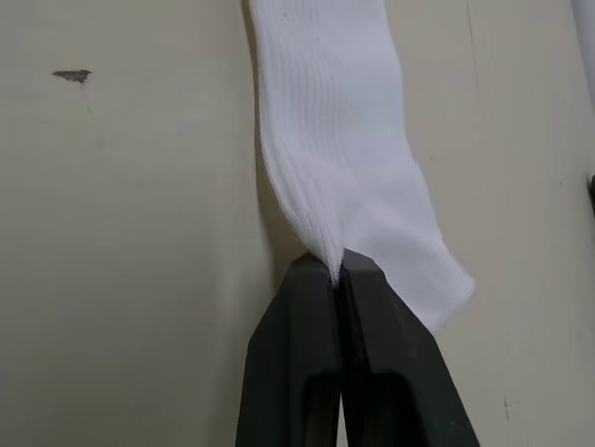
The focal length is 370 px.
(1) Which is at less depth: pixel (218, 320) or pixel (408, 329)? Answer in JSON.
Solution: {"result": "pixel (408, 329)"}
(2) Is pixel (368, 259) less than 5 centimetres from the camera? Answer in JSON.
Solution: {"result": false}
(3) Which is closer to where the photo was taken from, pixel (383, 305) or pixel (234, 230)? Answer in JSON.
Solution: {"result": "pixel (383, 305)"}
